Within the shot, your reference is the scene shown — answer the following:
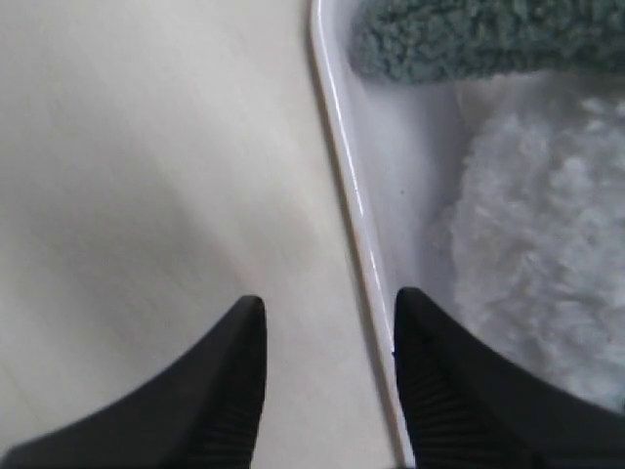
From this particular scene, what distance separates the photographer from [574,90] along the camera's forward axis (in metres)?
0.117

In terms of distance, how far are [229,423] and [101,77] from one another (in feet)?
0.355

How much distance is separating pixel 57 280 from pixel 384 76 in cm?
11.7

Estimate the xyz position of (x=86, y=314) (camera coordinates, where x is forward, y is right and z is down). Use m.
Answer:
(0.149, -0.069, 0.030)

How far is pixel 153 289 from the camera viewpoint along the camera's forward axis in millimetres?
153

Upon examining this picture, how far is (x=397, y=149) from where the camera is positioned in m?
0.167

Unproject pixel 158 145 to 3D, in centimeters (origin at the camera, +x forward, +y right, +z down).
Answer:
(14.7, -4.7, -2.1)

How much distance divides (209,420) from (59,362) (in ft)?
0.344

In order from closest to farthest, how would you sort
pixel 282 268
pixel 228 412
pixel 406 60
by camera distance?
1. pixel 228 412
2. pixel 406 60
3. pixel 282 268

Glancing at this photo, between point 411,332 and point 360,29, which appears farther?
point 360,29

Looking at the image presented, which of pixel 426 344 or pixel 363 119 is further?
pixel 363 119

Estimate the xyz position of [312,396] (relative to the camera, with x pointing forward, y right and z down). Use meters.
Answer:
(0.172, 0.000, 0.064)

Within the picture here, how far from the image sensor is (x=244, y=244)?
6.23 inches

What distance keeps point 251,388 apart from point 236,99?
9.0 centimetres

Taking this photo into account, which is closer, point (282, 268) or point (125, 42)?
point (125, 42)

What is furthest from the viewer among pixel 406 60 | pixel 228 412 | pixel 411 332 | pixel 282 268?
pixel 282 268

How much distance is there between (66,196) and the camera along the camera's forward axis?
0.143 metres

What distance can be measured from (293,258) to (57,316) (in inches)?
2.92

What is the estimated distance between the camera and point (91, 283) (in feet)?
0.485

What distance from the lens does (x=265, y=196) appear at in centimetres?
15.8

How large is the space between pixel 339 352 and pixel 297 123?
81 millimetres

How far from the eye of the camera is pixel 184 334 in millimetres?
157

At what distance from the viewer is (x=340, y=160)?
6.42 inches
